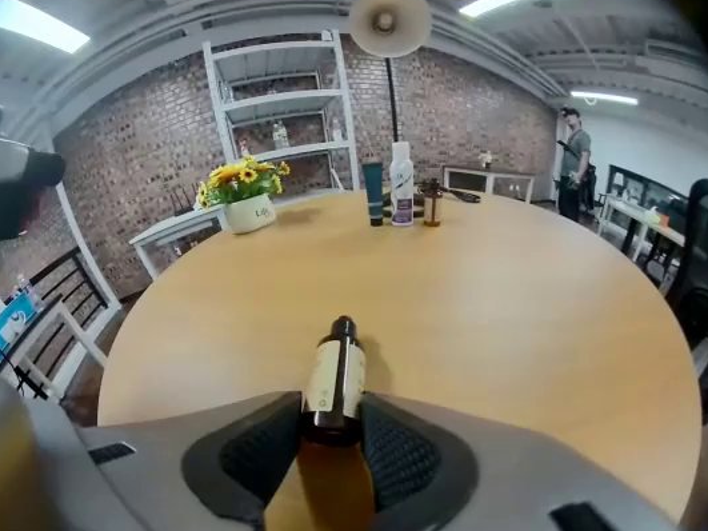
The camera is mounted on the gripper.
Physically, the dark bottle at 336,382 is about 72 millimetres in length.
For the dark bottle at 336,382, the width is 29 millimetres.
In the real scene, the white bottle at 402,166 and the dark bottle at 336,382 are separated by 332 millimetres, point to point.
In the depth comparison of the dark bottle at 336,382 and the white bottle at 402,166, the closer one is the dark bottle.
